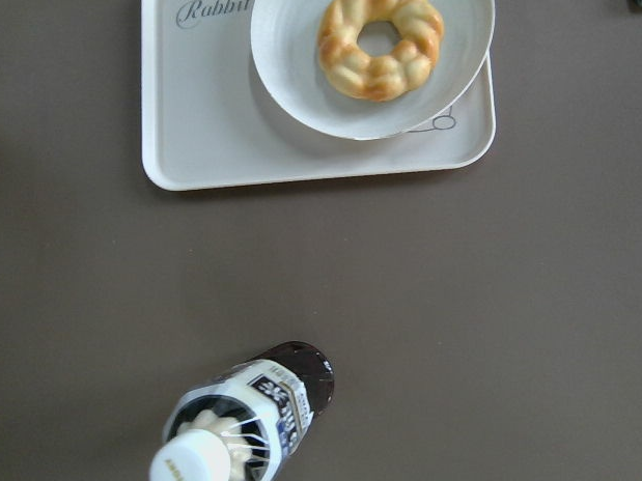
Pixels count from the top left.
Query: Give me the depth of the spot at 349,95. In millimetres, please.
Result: 400 millimetres
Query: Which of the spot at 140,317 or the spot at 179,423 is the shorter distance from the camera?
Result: the spot at 179,423
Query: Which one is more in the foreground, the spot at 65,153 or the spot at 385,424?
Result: the spot at 385,424
